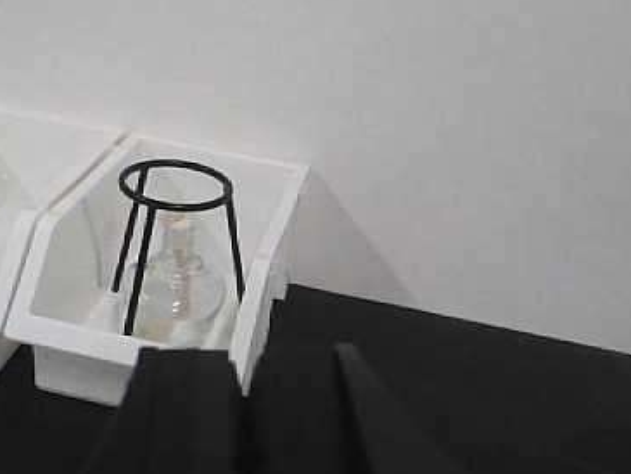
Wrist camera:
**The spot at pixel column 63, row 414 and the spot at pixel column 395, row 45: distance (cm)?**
36.2cm or so.

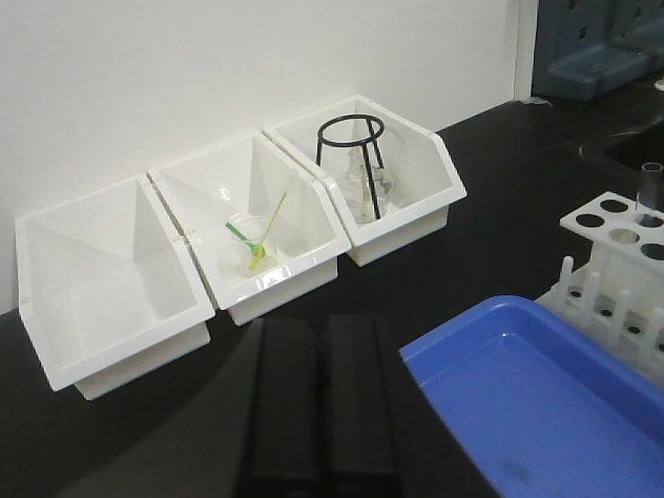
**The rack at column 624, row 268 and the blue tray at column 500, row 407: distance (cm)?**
15.8cm or so.

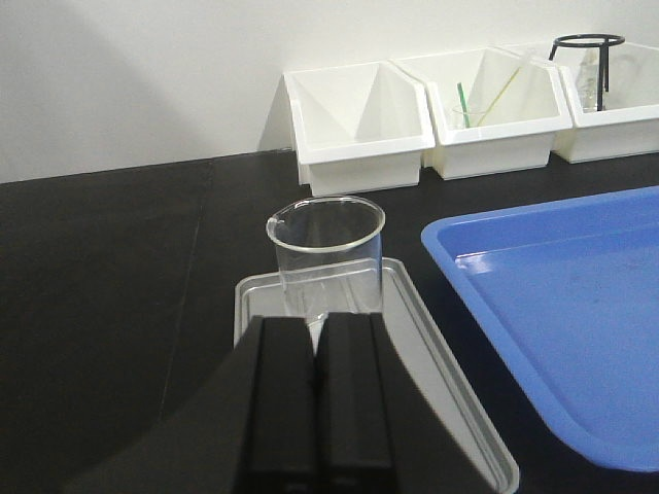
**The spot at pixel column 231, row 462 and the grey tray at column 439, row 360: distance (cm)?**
29.7cm or so.

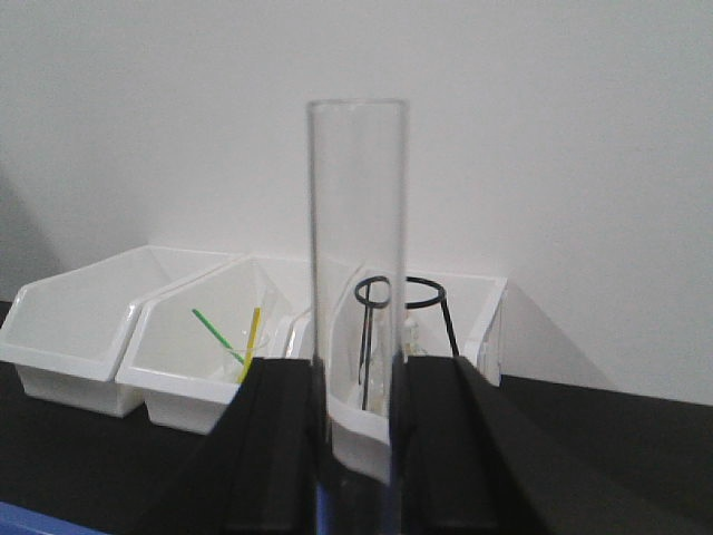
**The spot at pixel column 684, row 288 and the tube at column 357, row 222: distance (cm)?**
53.0cm or so.

